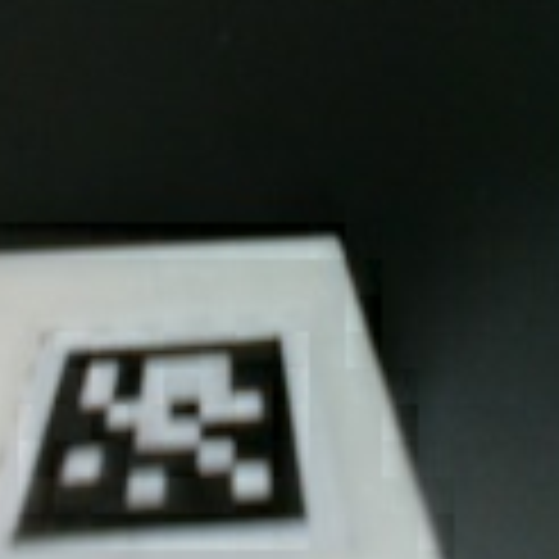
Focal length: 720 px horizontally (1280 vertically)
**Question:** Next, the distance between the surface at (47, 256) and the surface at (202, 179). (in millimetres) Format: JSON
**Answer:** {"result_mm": 20}

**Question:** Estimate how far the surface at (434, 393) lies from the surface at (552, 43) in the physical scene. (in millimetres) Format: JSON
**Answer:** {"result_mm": 29}

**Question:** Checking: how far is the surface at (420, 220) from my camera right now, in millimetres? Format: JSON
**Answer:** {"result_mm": 92}

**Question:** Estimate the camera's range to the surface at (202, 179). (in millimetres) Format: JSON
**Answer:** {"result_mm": 89}

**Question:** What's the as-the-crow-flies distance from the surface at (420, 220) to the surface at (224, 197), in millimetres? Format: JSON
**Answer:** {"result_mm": 25}

